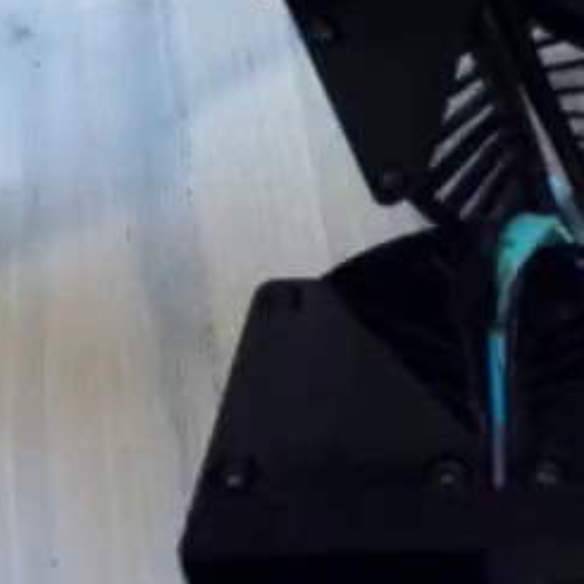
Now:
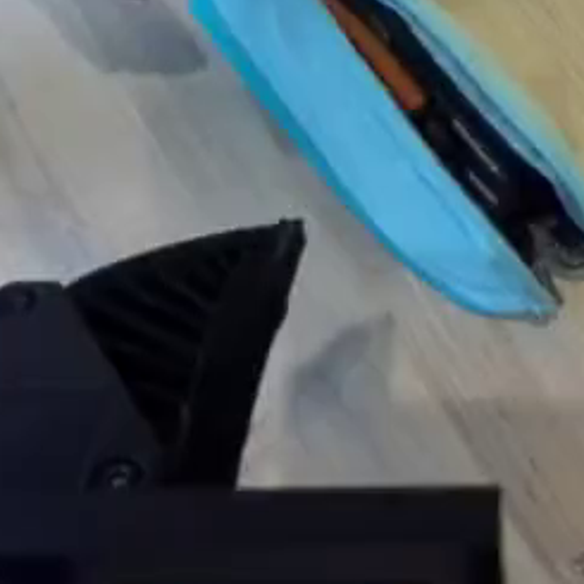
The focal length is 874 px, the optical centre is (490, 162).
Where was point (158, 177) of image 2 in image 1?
hidden
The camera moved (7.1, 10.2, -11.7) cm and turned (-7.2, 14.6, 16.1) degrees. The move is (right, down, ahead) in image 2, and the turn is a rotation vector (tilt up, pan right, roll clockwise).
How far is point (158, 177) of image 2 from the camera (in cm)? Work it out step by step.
Same point in image 1: hidden, so can't triangulate
Depth: about 40.2 cm
